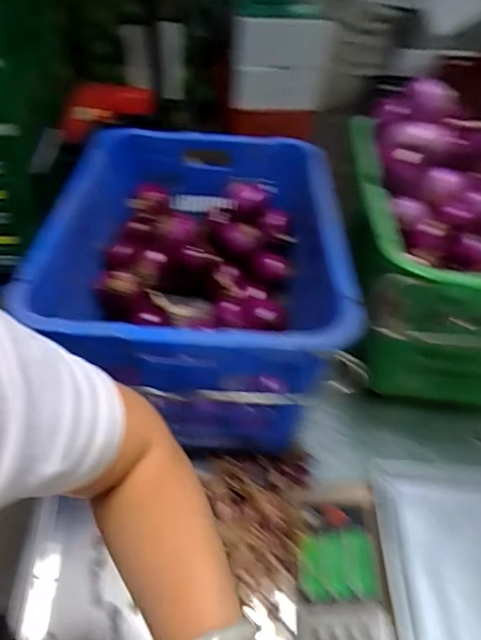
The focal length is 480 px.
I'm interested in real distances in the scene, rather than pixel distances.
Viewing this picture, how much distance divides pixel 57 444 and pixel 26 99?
4.702 feet

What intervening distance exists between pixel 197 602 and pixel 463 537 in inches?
15.99

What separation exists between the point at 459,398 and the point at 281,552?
0.424m

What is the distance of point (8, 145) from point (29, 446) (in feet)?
5.047

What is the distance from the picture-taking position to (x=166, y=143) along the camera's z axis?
925mm

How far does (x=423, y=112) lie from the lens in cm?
87.8

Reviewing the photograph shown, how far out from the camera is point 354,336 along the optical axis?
56.9cm

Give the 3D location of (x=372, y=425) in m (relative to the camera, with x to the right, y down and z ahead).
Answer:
(0.223, 0.182, 0.831)

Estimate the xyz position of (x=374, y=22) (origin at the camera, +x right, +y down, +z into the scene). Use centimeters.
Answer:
(66.3, -148.7, 249.6)

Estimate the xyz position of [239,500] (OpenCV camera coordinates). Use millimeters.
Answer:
(-3, 254, 666)

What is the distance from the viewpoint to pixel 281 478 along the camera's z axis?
2.344 ft

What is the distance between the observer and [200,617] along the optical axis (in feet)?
0.994

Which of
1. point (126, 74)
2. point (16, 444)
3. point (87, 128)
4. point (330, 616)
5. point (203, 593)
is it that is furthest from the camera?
point (126, 74)

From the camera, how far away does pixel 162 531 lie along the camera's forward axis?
318mm

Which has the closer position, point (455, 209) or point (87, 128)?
point (455, 209)

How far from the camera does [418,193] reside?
88.2 centimetres

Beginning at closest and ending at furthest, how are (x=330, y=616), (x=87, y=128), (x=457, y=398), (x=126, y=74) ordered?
(x=330, y=616), (x=457, y=398), (x=87, y=128), (x=126, y=74)

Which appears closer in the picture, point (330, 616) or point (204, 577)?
point (204, 577)

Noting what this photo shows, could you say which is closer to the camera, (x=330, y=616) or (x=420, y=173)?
(x=330, y=616)

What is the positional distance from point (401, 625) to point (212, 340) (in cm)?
37.7

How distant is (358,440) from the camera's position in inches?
32.22

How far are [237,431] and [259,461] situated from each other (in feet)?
0.260

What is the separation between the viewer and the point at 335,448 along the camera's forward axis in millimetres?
795
